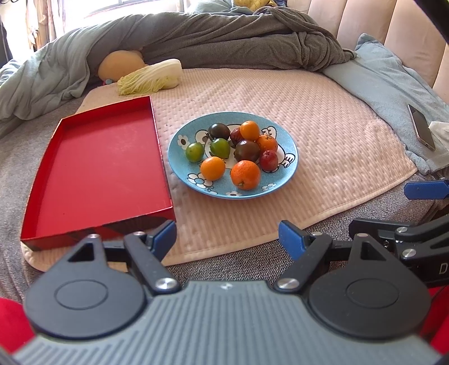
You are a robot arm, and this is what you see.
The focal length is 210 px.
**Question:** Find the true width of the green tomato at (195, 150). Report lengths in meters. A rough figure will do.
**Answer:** 0.03 m

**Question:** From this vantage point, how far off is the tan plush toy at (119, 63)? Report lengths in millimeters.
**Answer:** 575 mm

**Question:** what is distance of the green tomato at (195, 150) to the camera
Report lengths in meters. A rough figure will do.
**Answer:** 0.32 m

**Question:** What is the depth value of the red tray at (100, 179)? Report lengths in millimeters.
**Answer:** 299 mm

